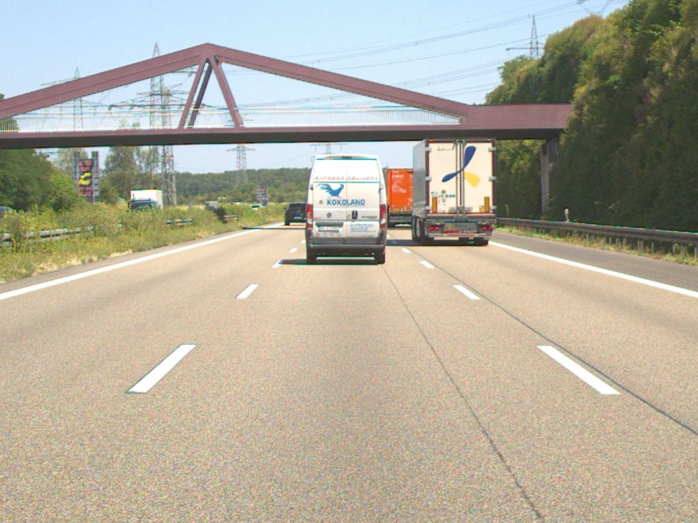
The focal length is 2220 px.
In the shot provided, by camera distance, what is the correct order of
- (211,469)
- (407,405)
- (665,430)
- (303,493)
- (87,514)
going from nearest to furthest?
(87,514)
(303,493)
(211,469)
(665,430)
(407,405)

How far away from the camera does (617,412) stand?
53.2 ft

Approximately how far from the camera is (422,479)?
39.7 ft

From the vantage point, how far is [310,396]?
679 inches

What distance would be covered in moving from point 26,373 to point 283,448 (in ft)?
20.4

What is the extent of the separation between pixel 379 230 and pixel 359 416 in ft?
126

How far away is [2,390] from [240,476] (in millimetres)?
5605

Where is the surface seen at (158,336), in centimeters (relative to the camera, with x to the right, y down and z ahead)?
(-213, 84, 2487)

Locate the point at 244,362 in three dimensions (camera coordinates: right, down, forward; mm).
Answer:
(-963, 933, 20539)

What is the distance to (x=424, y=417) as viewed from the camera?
15681 mm

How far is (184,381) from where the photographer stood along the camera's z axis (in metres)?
18.6

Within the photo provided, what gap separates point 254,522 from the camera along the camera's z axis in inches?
411

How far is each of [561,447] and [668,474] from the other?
4.65ft

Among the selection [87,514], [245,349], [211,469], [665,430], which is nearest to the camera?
[87,514]

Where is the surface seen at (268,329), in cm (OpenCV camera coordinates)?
(-96, 80, 2627)

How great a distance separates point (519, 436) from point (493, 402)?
2320mm

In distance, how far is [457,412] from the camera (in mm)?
15968

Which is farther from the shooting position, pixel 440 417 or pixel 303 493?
pixel 440 417

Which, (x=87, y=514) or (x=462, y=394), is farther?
(x=462, y=394)

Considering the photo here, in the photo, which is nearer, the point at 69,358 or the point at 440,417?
the point at 440,417

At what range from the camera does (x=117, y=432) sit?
14.5m

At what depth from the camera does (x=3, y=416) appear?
15422 mm

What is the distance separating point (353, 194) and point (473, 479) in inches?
1649
